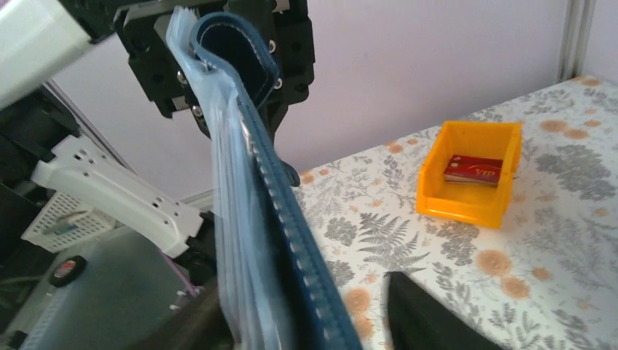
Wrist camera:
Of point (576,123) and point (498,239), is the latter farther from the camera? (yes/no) no
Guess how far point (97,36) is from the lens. ~9.7 in
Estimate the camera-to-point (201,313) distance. ~2.7 in
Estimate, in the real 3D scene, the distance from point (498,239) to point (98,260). ~33.0 in
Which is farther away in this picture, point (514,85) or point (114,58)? point (514,85)
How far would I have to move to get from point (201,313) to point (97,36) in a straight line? ~10.6 in
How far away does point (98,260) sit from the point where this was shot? ~29.1 in
